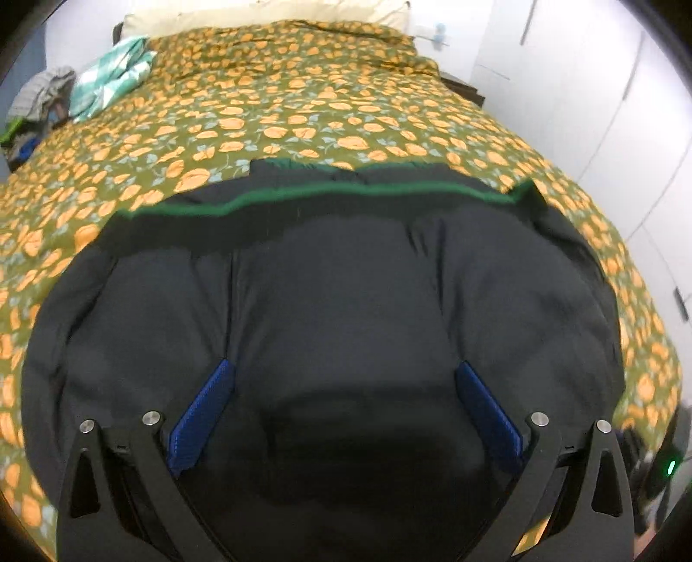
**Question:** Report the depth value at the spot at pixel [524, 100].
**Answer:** It's about 38.9 inches away.

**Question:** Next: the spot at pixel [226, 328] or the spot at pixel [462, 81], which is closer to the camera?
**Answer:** The spot at pixel [226, 328] is the nearer one.

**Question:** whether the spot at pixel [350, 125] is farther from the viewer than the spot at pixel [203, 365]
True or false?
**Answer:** true

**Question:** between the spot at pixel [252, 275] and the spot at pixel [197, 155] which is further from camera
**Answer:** The spot at pixel [197, 155], it's more distant.

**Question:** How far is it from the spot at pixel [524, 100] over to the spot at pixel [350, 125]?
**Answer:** Approximately 56.9 inches.

